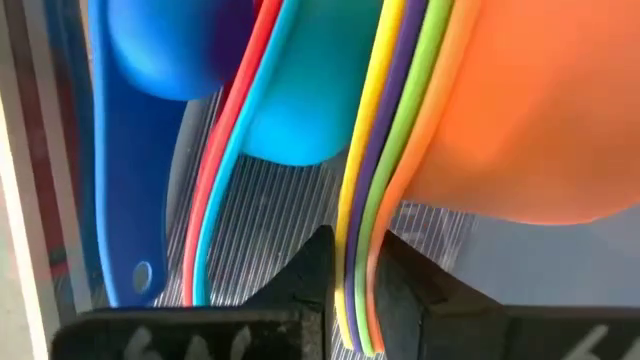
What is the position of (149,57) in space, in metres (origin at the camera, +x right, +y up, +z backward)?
(-0.042, 0.031, -0.079)

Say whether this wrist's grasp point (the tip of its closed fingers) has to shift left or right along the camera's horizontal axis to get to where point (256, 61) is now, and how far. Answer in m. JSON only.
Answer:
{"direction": "left", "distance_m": 0.026}

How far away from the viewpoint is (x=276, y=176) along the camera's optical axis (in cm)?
12.0

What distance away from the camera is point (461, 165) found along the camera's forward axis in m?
0.084

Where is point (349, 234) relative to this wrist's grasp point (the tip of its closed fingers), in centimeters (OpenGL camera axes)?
(-0.3, 0.5, 2.0)

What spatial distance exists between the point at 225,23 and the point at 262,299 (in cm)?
6.5

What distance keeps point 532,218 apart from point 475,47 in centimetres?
5.2

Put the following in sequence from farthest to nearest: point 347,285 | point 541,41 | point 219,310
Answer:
point 347,285 → point 541,41 → point 219,310

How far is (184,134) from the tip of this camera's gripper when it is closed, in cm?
7.1

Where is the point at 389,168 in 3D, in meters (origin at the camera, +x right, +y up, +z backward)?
(0.016, 0.004, -0.080)

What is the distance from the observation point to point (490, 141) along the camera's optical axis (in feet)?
0.266

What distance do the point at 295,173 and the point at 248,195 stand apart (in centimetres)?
1.9

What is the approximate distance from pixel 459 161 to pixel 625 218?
0.102 m

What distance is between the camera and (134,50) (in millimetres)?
78

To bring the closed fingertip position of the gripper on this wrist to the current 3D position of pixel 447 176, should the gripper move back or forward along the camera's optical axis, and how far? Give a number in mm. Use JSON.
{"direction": "back", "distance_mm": 23}

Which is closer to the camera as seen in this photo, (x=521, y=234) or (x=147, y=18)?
(x=147, y=18)

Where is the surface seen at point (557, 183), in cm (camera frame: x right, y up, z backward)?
(6.4, 0.0, -8.7)

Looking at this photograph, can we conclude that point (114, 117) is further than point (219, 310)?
Yes

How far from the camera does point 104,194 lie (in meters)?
0.094

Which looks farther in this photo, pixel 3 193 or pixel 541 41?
pixel 3 193

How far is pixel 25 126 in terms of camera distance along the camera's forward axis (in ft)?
0.350

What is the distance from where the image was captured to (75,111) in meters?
0.110

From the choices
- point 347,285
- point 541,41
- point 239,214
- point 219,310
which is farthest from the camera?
point 239,214

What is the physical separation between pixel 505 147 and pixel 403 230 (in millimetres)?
54

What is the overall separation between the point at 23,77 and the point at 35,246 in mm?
57

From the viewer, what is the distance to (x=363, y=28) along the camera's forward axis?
0.080 metres

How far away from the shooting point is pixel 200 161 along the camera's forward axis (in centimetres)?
11.7
